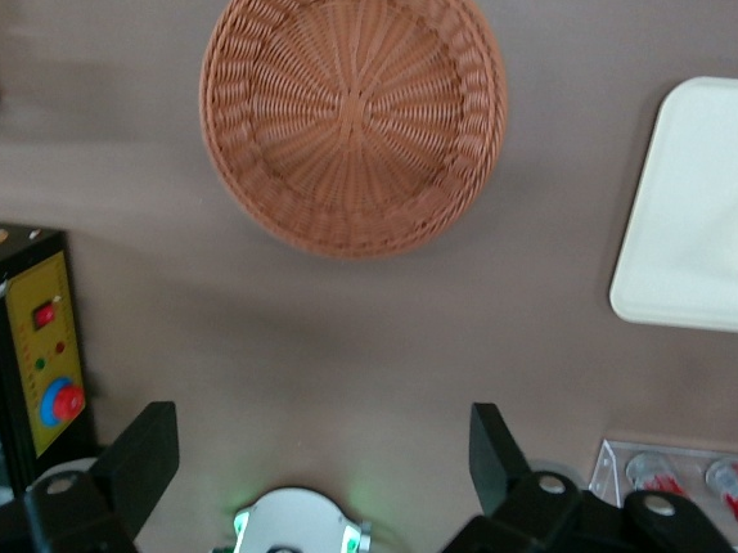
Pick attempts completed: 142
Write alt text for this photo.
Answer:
A robot's wrist view of a gray surface with a round basket, a white tray, and a black and yellow control box.
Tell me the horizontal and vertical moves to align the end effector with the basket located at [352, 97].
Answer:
right: 0.2 centimeters / up: 15.0 centimeters
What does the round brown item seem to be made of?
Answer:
Woven wicker or rattan.
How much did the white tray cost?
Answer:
Can't tell from the photo.
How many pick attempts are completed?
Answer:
142 pick attempts.
